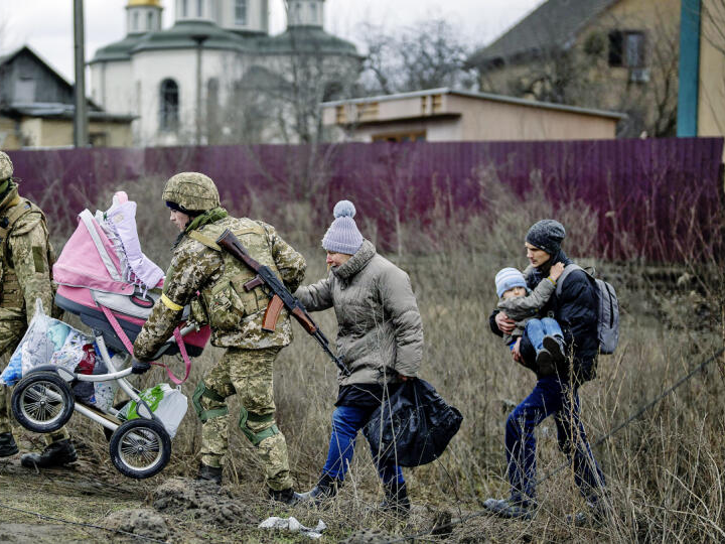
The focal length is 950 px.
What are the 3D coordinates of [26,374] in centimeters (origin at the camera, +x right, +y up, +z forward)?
(-192, -58, 538)

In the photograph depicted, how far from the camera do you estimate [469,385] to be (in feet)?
26.2

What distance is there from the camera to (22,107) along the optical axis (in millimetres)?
41251

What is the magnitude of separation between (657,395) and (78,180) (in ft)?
46.7

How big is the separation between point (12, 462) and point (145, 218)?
8.04 metres

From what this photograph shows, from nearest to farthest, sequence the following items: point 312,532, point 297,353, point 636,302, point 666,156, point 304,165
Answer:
point 312,532 → point 297,353 → point 636,302 → point 666,156 → point 304,165

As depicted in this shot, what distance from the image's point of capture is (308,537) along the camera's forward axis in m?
4.97

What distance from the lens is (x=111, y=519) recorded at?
4.71m

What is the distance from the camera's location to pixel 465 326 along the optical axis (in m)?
9.54

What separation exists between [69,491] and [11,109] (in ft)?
127

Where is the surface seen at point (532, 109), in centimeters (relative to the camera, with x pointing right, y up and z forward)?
(392, 376, 2213)

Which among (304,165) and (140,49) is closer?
(304,165)

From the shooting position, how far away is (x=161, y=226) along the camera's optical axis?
13305 mm

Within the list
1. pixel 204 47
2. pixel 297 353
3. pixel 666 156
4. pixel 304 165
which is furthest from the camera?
pixel 204 47

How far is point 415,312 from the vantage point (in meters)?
5.51

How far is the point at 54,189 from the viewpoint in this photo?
17.6m

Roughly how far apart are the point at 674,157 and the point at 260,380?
10.7m

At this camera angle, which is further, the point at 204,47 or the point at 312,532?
the point at 204,47

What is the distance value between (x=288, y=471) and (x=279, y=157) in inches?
553

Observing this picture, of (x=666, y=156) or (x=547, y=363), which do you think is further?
(x=666, y=156)

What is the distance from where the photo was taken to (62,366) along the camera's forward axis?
17.9 feet

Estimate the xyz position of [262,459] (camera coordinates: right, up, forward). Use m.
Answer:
(-0.57, -1.08, 5.44)

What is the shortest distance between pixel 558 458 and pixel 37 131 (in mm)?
39022
